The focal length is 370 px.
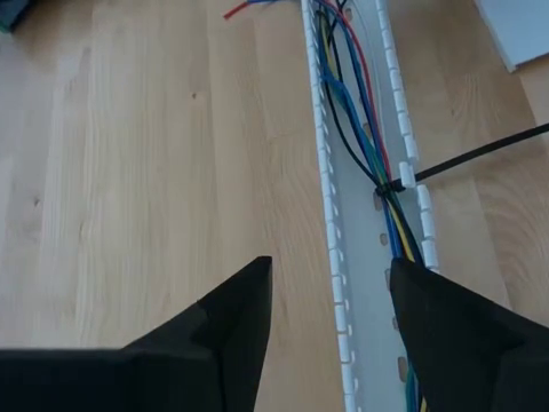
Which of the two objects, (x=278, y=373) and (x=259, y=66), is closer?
(x=278, y=373)

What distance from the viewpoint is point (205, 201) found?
28.2 cm

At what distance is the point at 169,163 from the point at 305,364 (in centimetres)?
18.5

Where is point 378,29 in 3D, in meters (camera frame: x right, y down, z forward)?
(0.077, -0.131, 0.270)

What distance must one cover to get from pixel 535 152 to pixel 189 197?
0.235 metres

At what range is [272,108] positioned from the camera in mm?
283

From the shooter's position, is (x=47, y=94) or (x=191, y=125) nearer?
(x=191, y=125)

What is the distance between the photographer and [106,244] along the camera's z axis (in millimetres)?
304

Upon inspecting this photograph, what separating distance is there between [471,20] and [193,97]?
0.714ft

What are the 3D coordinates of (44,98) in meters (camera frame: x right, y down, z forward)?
(-0.228, -0.106, 0.382)

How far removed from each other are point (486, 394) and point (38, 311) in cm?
34.2

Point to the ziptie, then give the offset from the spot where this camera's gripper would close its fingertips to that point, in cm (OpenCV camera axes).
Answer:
[527,135], offset (13.2, -6.2, 9.9)

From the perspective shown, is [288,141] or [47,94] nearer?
[288,141]

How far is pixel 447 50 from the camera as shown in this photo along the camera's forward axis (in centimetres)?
24.6

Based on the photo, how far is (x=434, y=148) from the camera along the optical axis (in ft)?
0.759

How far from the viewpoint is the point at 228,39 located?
12.55 inches

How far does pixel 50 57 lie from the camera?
1.303 ft

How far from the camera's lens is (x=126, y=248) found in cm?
29.6

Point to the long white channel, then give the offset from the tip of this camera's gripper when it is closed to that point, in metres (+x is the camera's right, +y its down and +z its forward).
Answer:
(357, 175), offset (0.037, -0.040, 0.135)

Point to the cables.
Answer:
[349,102]
